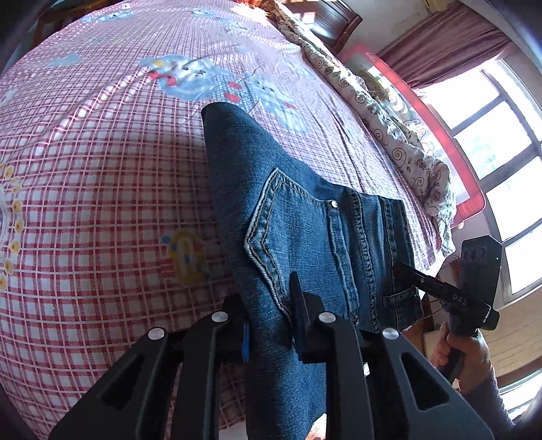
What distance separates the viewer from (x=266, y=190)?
126 mm

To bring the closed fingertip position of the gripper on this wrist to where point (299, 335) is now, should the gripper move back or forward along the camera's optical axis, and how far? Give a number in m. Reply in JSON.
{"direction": "back", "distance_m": 0.056}

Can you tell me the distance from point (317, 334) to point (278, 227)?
0.071 metres

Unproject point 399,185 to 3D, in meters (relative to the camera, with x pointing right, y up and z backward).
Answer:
(0.421, 0.138, -0.578)

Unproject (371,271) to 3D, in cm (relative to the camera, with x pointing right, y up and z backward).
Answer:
(10.5, -4.5, -19.5)

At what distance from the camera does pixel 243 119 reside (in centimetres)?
14.1

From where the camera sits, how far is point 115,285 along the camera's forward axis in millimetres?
99

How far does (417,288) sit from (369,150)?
47.3 centimetres

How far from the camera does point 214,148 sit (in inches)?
5.08

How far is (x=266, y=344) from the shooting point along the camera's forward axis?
0.268 feet

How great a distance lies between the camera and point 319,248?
0.164m

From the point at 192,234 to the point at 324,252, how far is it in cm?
10.4

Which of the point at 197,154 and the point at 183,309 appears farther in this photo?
the point at 197,154

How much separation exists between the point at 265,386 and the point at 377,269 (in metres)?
0.173

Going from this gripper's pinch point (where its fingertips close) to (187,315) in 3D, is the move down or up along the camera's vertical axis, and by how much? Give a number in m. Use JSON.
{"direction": "down", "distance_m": 0.023}

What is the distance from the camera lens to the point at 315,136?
1.114ft

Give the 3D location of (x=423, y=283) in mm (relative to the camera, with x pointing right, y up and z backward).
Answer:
(172, -62, -182)

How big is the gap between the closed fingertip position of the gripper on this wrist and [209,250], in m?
0.051

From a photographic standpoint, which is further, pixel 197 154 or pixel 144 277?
pixel 197 154

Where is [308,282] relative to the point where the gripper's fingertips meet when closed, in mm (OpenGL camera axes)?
(28, -4, -14)

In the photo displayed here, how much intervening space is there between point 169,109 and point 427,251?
0.709m

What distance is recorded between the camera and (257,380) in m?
0.077

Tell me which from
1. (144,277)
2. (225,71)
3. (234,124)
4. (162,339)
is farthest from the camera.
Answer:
(225,71)

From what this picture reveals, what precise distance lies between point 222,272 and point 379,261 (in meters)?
0.165

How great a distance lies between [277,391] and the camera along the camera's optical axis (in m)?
0.073

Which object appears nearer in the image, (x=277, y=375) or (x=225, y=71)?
(x=277, y=375)

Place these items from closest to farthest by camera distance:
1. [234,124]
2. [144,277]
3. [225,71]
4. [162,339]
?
1. [162,339]
2. [144,277]
3. [234,124]
4. [225,71]
